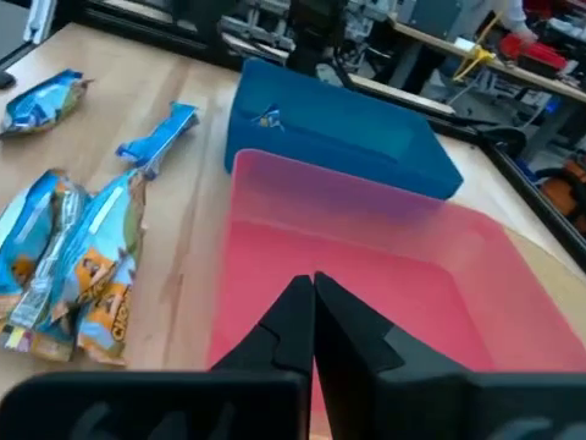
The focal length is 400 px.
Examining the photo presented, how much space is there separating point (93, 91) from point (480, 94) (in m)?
3.889

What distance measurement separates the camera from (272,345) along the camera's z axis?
0.066 metres

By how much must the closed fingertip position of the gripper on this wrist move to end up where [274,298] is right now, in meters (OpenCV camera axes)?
(-0.019, 0.037, 0.174)

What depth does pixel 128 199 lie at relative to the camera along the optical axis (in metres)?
0.249

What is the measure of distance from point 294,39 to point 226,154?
334mm

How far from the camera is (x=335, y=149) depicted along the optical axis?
1.143 feet

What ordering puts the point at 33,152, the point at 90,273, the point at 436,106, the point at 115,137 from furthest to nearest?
the point at 436,106
the point at 115,137
the point at 33,152
the point at 90,273

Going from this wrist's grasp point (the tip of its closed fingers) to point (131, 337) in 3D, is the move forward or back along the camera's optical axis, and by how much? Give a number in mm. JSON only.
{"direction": "forward", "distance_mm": 115}

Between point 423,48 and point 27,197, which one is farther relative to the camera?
point 423,48

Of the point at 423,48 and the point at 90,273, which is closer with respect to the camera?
the point at 90,273

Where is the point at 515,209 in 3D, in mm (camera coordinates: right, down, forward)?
(302, -14, 547)

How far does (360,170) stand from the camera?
1.186 feet

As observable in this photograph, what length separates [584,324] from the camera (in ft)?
1.293

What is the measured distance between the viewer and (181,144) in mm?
390

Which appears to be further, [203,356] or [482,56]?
[482,56]

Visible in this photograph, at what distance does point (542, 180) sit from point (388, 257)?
8.550 feet

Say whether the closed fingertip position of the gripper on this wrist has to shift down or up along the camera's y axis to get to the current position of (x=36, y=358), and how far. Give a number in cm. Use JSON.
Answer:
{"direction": "down", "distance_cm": 5.3}

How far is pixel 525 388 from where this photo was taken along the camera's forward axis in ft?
0.116

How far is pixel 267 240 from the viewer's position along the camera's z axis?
12.92 inches

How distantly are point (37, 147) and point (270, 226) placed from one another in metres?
0.206

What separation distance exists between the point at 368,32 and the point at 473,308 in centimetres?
182.0

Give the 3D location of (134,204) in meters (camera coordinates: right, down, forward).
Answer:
(-0.104, -0.010, 0.253)

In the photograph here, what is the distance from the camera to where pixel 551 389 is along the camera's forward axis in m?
0.036

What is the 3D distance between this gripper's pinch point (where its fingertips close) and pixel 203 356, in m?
0.149

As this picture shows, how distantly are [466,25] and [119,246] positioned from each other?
2.265 metres

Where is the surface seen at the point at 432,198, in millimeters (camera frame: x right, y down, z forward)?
(121, -19, 348)

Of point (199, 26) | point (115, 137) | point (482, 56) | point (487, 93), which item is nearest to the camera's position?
point (115, 137)
